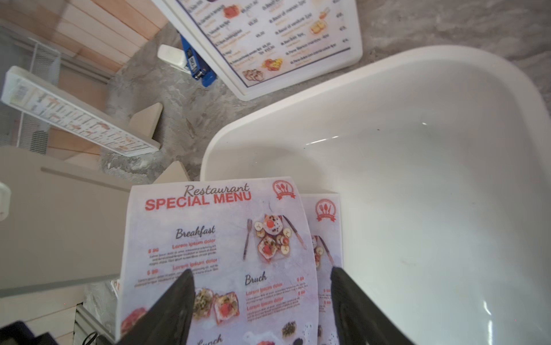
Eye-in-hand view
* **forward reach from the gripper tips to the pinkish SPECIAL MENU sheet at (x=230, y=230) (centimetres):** 5
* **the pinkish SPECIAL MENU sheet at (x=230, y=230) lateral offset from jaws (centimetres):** left 3
